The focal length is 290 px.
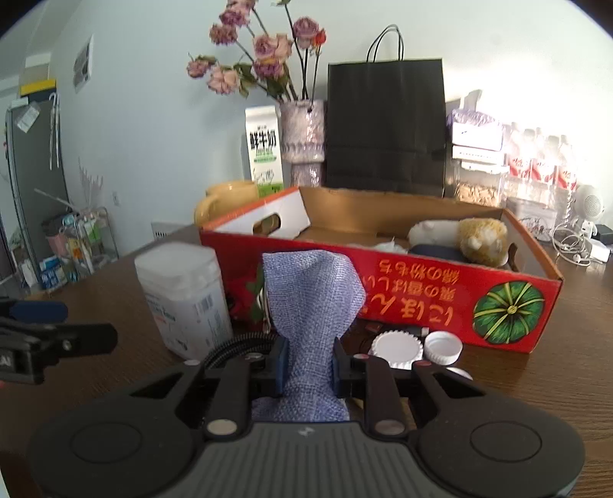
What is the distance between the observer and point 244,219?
12.95 inches

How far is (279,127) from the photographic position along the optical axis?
0.59m

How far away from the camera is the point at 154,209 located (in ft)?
3.85

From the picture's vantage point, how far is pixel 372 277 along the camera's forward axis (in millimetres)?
212

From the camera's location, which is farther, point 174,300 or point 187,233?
point 187,233

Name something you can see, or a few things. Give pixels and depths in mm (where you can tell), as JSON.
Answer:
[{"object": "jar", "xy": [184, 295], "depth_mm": 165}, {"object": "plush toy", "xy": [459, 238], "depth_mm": 295}, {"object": "blue-grey cloth", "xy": [312, 299], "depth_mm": 151}, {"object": "red cardboard box", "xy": [441, 295], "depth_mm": 194}, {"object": "black cable", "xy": [230, 346]}]

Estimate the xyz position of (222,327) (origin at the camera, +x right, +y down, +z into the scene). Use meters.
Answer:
(-0.059, 0.036, 0.192)

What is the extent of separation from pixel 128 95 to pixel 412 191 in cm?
135.2

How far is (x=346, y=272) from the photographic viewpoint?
0.551 ft

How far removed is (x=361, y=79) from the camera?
1.575 feet

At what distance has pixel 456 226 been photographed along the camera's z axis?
0.32 metres

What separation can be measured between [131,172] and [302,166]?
106.4 centimetres

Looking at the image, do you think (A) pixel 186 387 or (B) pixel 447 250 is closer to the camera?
(A) pixel 186 387

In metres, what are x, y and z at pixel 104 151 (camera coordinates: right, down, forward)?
(-1.184, -0.732, 1.236)

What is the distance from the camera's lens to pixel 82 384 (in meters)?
0.17

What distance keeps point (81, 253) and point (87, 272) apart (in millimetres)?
130

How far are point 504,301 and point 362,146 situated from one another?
1.542 feet

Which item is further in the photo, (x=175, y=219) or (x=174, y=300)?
(x=175, y=219)
